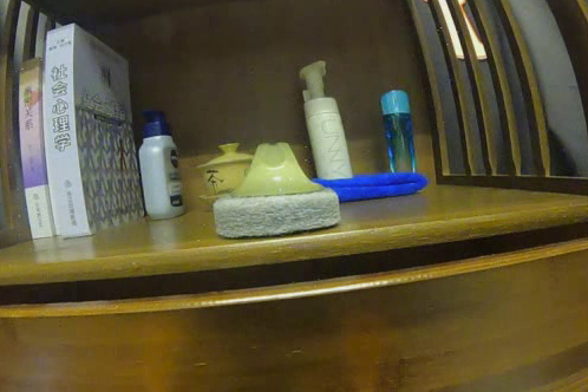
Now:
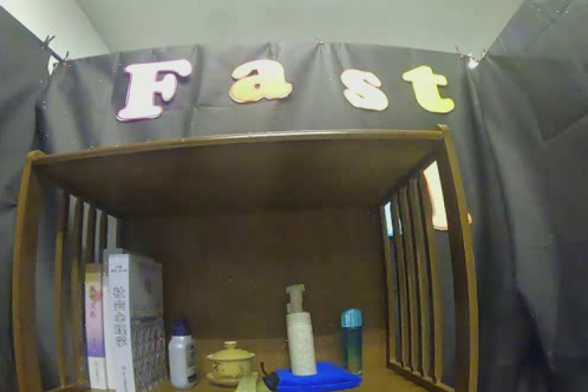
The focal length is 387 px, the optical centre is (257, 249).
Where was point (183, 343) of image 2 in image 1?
[160, 145]
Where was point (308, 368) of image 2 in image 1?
[343, 174]
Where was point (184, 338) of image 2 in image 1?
[161, 139]
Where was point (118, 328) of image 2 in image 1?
[58, 124]
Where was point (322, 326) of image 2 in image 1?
[351, 125]
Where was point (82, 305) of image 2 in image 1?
[13, 115]
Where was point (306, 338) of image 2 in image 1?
[335, 131]
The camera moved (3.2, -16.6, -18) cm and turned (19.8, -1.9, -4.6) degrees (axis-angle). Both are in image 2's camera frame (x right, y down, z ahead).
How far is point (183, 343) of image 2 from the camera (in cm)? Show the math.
Same point in image 1: (160, 145)
Lens distortion: too large to triangulate
Depth ≈ 59.6 cm
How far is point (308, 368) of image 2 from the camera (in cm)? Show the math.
Same point in image 1: (343, 174)
Lens distortion: too large to triangulate
Depth ≈ 62.0 cm
